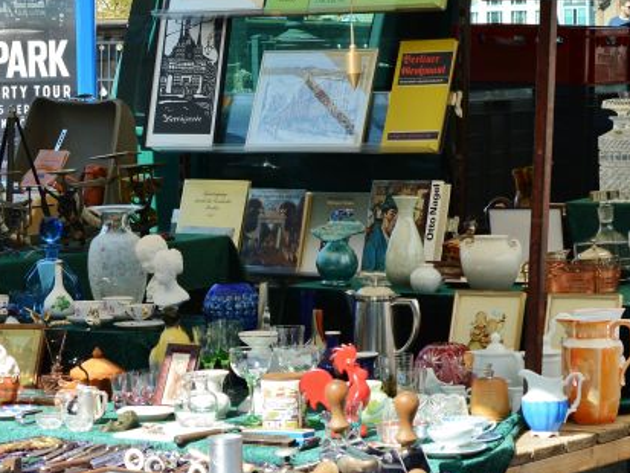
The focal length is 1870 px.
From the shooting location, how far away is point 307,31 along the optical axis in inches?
317

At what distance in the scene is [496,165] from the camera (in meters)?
8.07

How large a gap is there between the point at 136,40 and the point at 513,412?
15.9 ft

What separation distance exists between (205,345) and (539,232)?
101 centimetres

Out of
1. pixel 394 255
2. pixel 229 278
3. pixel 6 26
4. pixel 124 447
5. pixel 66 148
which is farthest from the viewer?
pixel 6 26

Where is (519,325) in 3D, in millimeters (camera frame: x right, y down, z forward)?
(559, 244, 5160)

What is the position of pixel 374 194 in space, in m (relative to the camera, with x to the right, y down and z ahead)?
(0.24, -0.17, 7.45)

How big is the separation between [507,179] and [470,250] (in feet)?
9.41

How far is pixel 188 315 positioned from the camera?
589 cm

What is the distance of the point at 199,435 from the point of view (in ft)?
14.6

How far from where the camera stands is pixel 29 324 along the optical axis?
543 centimetres

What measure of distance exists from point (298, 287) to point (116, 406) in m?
1.04

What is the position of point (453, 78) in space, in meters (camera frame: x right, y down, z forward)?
(0.56, -0.64, 7.55)

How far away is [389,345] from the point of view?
5.02 meters

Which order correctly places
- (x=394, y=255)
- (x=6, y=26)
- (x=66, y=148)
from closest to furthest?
1. (x=394, y=255)
2. (x=66, y=148)
3. (x=6, y=26)

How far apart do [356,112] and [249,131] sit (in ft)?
1.78

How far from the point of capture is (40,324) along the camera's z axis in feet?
17.9

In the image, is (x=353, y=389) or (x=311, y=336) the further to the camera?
(x=311, y=336)

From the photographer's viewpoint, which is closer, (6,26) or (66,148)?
(66,148)

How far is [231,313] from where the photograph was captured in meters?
5.33

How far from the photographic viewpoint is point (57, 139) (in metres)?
8.56

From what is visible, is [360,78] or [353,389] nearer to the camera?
[353,389]

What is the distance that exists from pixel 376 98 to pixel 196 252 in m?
1.26
